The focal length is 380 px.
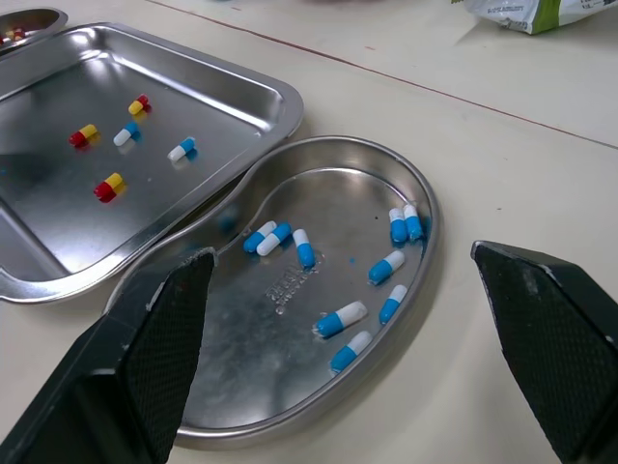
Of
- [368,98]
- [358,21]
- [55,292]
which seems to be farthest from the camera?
[358,21]

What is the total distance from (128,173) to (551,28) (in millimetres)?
348

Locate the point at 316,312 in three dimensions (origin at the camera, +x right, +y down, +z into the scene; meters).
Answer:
(0.003, 0.037, 0.176)

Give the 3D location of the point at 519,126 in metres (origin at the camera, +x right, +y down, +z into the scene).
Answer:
(0.137, -0.069, 0.244)

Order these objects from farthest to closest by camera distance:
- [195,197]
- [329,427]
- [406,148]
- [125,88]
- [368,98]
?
1. [125,88]
2. [368,98]
3. [406,148]
4. [195,197]
5. [329,427]

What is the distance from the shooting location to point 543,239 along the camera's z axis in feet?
0.604

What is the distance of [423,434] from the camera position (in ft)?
0.442

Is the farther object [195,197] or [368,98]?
[368,98]

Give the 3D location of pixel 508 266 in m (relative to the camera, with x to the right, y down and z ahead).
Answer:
(0.045, 0.008, 0.084)

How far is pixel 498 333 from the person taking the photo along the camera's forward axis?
0.296ft

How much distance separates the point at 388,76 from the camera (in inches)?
11.75

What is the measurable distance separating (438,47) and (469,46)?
25mm

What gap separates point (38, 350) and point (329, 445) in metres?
0.139

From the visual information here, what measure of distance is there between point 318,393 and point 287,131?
0.155m

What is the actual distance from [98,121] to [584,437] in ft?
1.147

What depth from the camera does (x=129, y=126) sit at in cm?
28.7

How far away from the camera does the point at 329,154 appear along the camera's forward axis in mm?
226

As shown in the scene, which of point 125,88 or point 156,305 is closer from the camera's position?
point 156,305

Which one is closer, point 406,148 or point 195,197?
point 195,197

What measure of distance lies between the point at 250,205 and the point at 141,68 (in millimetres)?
233

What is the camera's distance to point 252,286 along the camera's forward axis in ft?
0.617

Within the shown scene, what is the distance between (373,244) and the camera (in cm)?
19.7

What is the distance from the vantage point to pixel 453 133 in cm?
24.5
